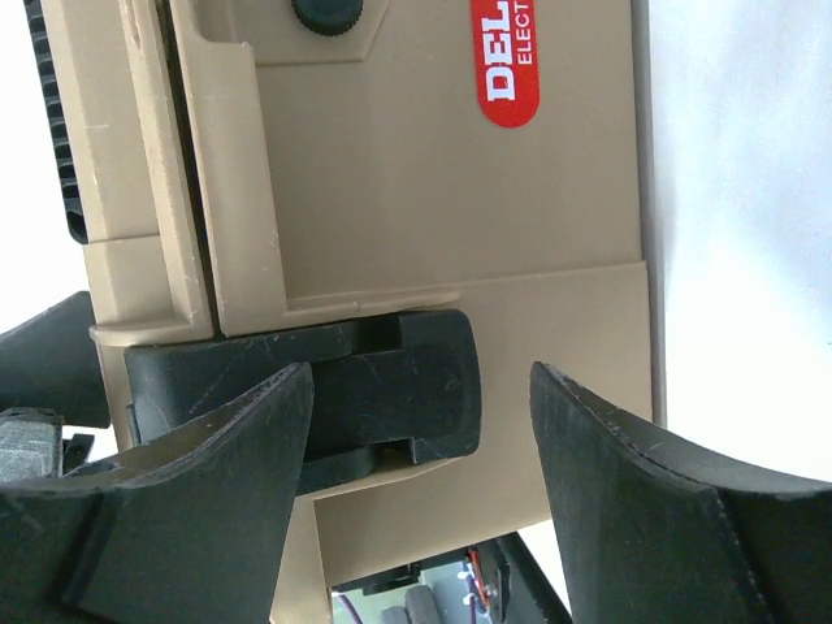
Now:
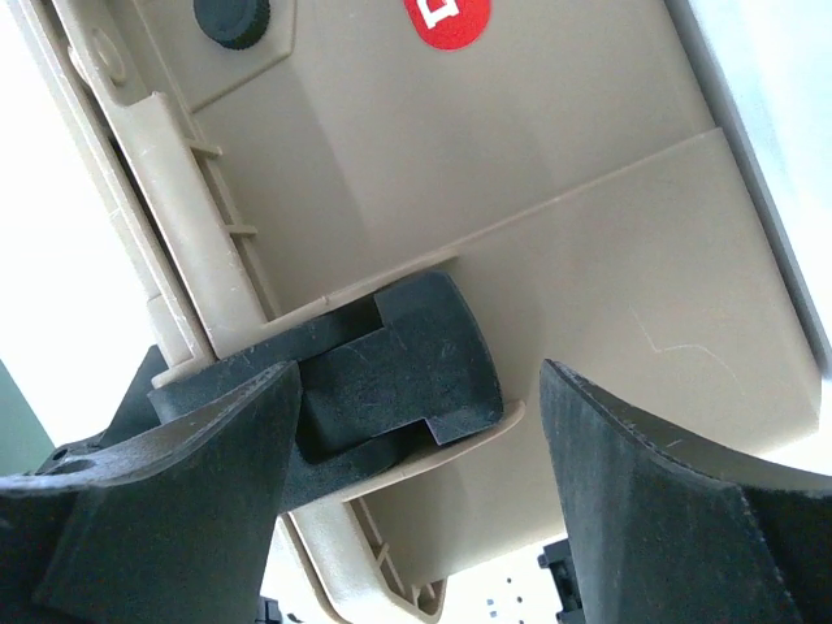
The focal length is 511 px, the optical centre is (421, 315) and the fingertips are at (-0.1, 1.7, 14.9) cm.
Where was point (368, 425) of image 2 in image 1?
[359, 434]
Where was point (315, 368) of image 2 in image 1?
[324, 371]
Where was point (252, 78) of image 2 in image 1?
[319, 64]
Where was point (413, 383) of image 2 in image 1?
[412, 405]
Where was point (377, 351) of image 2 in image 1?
[389, 369]
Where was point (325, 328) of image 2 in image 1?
[349, 334]
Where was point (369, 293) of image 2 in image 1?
[394, 312]
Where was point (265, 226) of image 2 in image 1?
[291, 210]
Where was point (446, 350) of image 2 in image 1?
[451, 383]
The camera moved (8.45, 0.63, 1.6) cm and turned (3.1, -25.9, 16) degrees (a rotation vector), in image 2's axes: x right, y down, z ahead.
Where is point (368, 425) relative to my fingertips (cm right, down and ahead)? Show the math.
Same point in image 1: (359, 434)
Lens distortion: small
Without the rotation = (359, 434) rotated by (-3.1, 25.9, -16) degrees = (638, 452)
Shift in x = 638 - 368 = 270 px
Pixels from centre = 638 - 421 = 217 px
Depth = (focal length * move right - pixels from centre * move ahead) / shift = (511 * 8.45 - 217 * 1.6) / 270 = (4317.95 - 347.2) / 270 = 3970.75 / 270 = 14.7 cm
Right of the camera = (x - centre x) * depth / focal length = (368 - 421) * 14.7 / 511 = -1.5 cm
Down from the camera = (y - centre y) * depth / focal length = (425 - 315) * 14.7 / 511 = 3.2 cm
Offset = (right, down, depth) - fingertips = (-1.5, 3.2, 14.7) - (-0.1, 1.7, 14.9) = (-1.4, 1.5, -0.2) cm
If I closed now, would that point be between the fingertips? yes
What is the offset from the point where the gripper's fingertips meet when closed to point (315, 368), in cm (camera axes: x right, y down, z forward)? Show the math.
Same point in image 1: (324, 371)
Lens distortion: small
Without the rotation = (324, 371) rotated by (-3.1, 25.9, -16) degrees = (581, 393)
Shift in x = 581 - 315 = 266 px
Pixels from centre = 581 - 421 = 160 px
Depth = (focal length * move right - pixels from centre * move ahead) / shift = (511 * 8.45 - 160 * 1.6) / 266 = (4317.95 - 256) / 266 = 4061.95 / 266 = 15.3 cm
Right of the camera = (x - centre x) * depth / focal length = (315 - 421) * 15.3 / 511 = -3.2 cm
Down from the camera = (y - centre y) * depth / focal length = (368 - 315) * 15.3 / 511 = 1.6 cm
Offset = (right, down, depth) - fingertips = (-3.2, 1.6, 15.3) - (-0.1, 1.7, 14.9) = (-3.1, -0.1, 0.4) cm
If I closed now, would that point be between the fingertips? maybe
